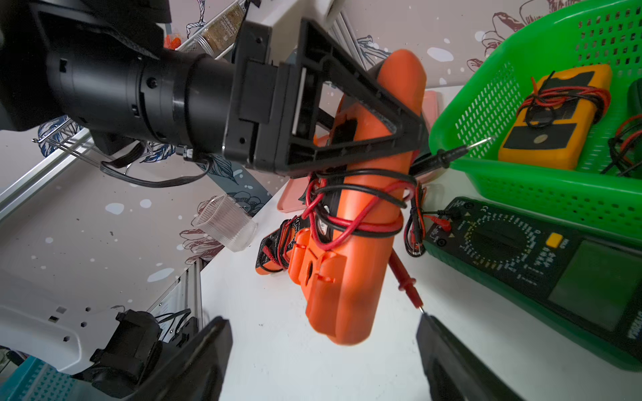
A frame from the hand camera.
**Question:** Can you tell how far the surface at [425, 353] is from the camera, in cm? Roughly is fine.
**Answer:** 9 centimetres

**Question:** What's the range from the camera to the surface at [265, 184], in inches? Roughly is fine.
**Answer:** 27 inches

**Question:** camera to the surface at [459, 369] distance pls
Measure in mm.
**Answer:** 67 millimetres

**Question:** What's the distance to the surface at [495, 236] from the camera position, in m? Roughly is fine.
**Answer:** 0.23 metres

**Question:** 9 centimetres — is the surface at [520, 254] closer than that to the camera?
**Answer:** nope

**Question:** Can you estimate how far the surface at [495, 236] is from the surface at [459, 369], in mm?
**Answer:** 208 millimetres

